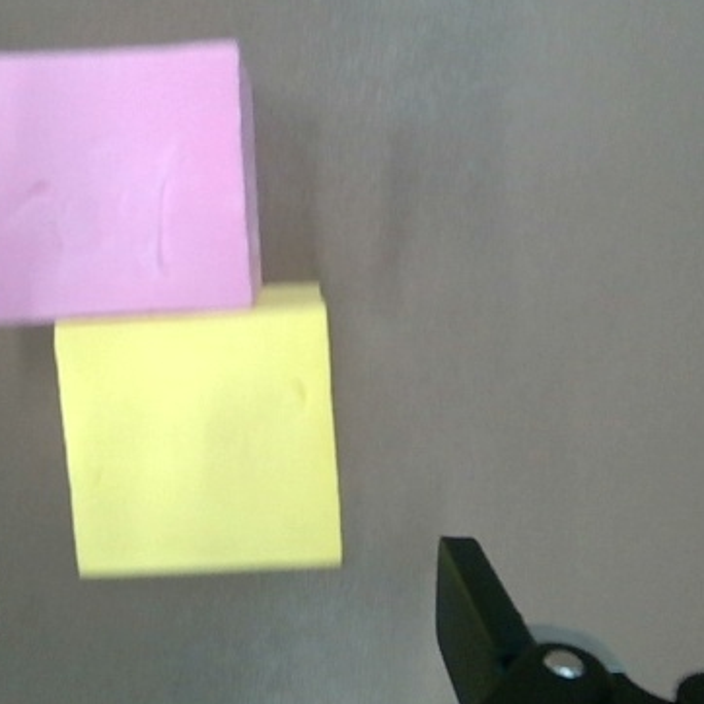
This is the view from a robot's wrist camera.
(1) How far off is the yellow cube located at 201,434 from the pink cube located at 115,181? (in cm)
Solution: Approx. 6.1 cm.
